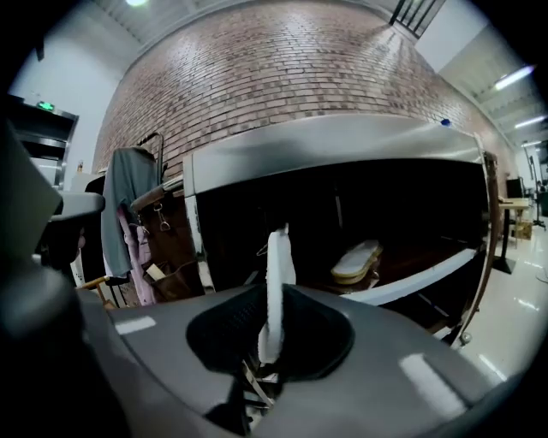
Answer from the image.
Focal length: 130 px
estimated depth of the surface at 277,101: 0.624 m
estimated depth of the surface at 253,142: 0.168 m
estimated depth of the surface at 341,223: 0.544 m
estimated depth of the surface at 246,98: 0.638 m
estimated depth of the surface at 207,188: 0.184 m
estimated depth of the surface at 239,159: 0.172 m
